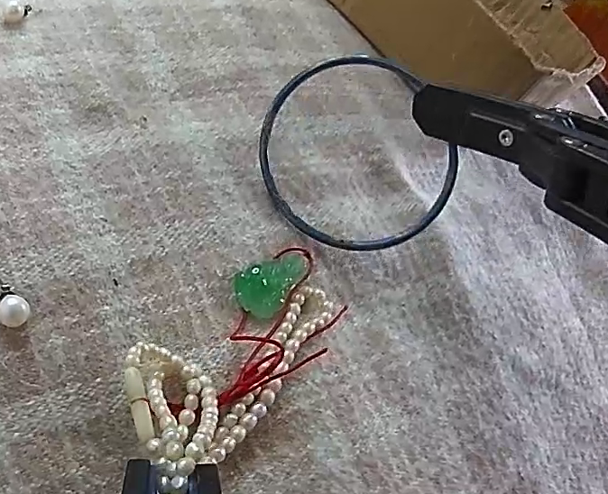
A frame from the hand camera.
The surface at (45, 70) lies at roughly 17.9 cm from the camera.
Comparing how far the surface at (199, 457) and the surface at (84, 199) are from the camera, the nearer is the surface at (199, 457).
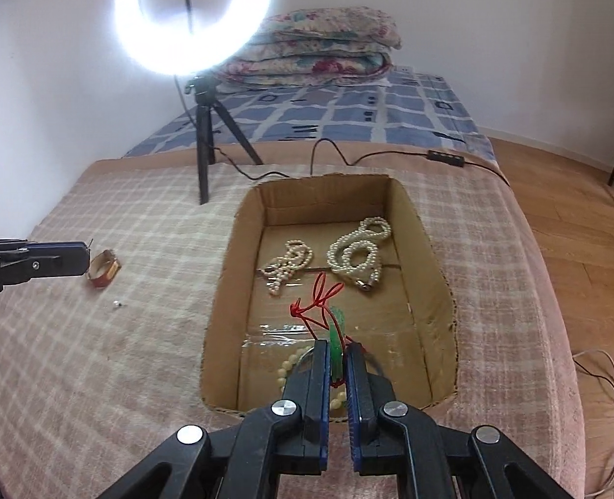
The surface at (172, 345) lies at roughly 26.9 cm from the camera.
Comparing how far the surface at (449, 192) and the surface at (319, 236) are from the camera, the nearer is the surface at (319, 236).
